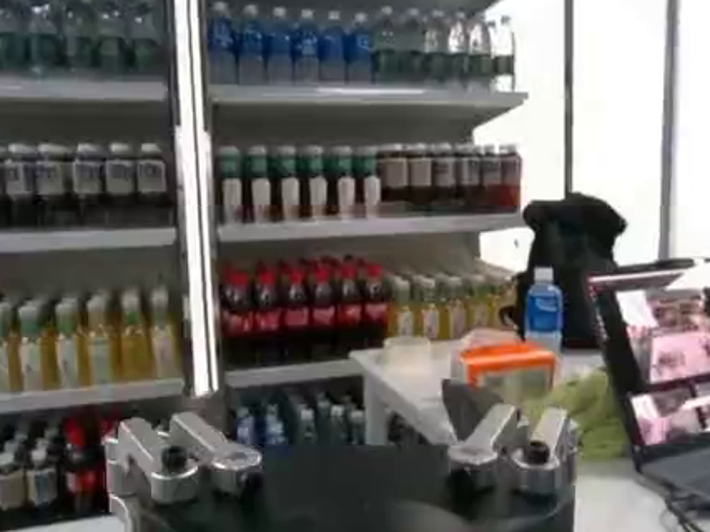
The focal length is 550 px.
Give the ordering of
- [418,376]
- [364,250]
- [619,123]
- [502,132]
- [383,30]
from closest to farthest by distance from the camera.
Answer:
1. [418,376]
2. [383,30]
3. [364,250]
4. [502,132]
5. [619,123]

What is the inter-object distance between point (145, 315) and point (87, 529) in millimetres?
839

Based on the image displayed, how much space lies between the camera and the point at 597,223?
1.407 metres

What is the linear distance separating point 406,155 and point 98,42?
2.655ft

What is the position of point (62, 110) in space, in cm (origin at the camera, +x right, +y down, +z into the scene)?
(-76.7, -40.6, 140.4)

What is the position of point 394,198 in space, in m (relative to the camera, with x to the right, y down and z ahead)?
(0.105, -0.181, 1.508)

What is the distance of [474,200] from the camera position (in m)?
1.586

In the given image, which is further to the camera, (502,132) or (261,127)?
(502,132)

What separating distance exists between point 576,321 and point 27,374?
1.240 metres

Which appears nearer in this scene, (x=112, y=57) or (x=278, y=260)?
(x=112, y=57)

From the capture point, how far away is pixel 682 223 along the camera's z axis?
8.234 ft

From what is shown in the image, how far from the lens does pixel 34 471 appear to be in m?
1.192

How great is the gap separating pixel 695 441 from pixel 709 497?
123 mm

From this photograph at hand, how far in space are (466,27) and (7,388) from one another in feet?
4.922

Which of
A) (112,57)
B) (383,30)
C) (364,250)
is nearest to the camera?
(112,57)

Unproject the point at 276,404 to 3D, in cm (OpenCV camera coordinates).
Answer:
(-22.0, 38.8, 151.8)

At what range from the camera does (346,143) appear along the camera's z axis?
1745mm

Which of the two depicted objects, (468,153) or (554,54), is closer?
(468,153)

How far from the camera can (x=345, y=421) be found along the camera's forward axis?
4.664 ft

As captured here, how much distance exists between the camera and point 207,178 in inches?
47.10

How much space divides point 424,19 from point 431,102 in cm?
23.9

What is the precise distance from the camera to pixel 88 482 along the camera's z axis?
1230 millimetres

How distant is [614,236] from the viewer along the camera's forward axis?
1433mm
